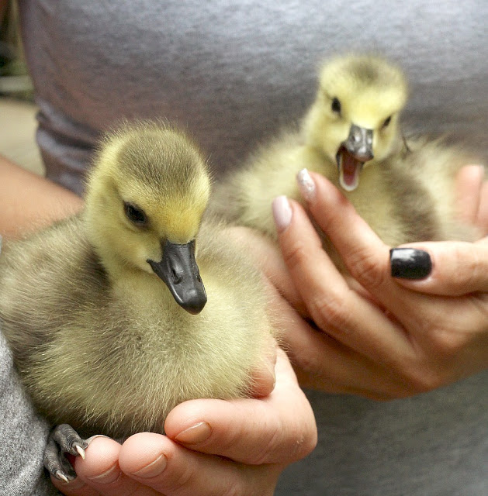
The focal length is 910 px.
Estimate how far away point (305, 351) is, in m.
0.301
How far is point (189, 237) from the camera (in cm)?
23.9
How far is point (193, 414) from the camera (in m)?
0.224
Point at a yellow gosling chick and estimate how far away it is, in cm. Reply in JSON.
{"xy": [354, 160], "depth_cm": 31.5}
